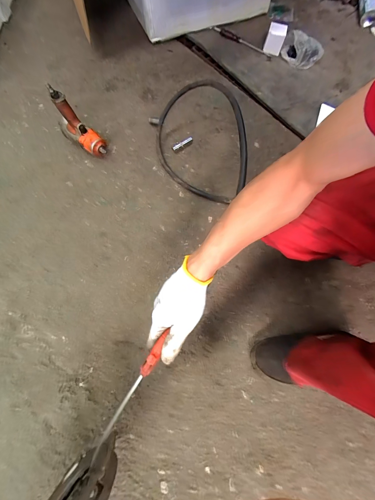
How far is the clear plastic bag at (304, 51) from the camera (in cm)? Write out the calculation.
Edges: (285, 37), (321, 58)
Physical size: about 16.5 cm
Size in pixels = sqrt((321 - 285)^2 + (58 - 37)^2) = 42 px
Focal length: about 230 px
Distance from the camera = focal length * physical size / size in pixels = 230 * 16.5 / 42 = 90.4 cm
